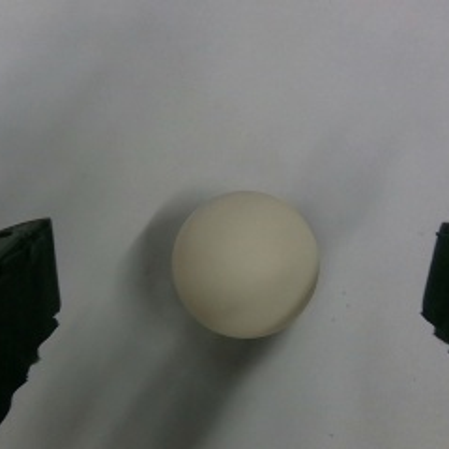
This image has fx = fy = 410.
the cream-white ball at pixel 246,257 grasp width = 0.037 meters
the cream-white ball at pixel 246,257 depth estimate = 0.095 meters
